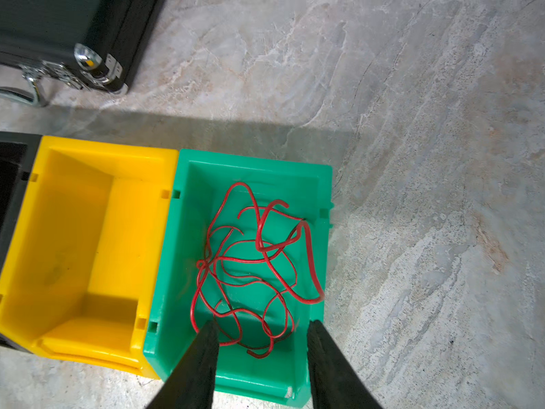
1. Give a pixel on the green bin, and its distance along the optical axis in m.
(253, 386), 0.184 meters
